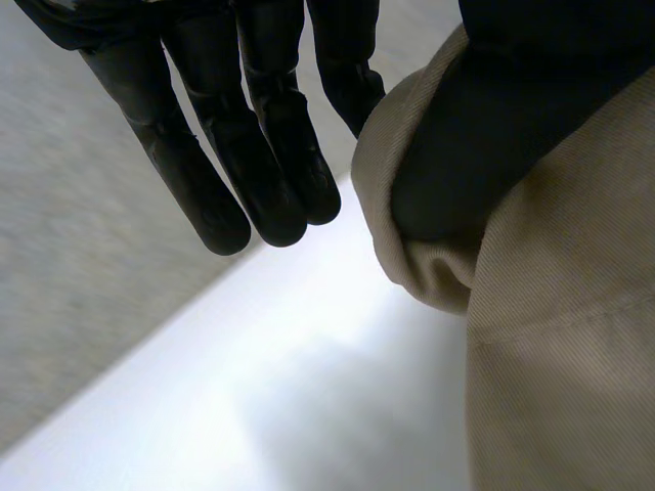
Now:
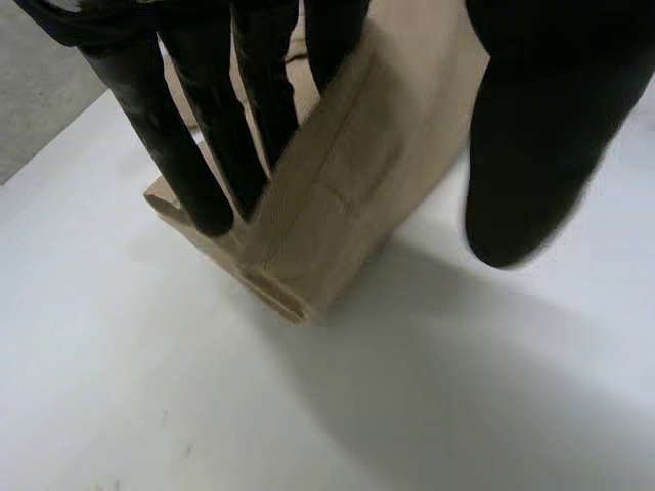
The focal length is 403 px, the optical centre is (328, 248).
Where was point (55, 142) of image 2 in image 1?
[138, 355]
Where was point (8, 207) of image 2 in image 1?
[75, 439]
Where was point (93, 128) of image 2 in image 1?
[178, 350]
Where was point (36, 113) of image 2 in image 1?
[127, 323]
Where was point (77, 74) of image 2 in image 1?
[172, 285]
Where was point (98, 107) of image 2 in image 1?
[186, 321]
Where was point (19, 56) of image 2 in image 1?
[126, 273]
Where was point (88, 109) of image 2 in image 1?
[176, 319]
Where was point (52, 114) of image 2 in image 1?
[142, 323]
